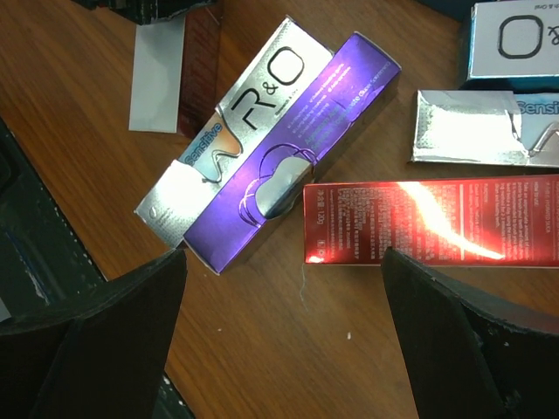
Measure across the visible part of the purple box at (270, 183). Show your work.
True size ≈ 18.6 cm
Edges: (204, 262), (383, 51)
Apparent size = √((383 - 204)² + (262 - 51)²) = 277 px
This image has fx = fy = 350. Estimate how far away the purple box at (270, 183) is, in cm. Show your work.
Distance = focal length × true size / apparent size = 350 × 18.6 / 277 = 23.5 cm
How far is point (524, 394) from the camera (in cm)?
6.3
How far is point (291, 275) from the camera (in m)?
0.283
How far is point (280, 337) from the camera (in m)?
0.287
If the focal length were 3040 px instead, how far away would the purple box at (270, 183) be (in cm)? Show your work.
Distance = focal length × true size / apparent size = 3040 × 18.6 / 277 = 204.1 cm
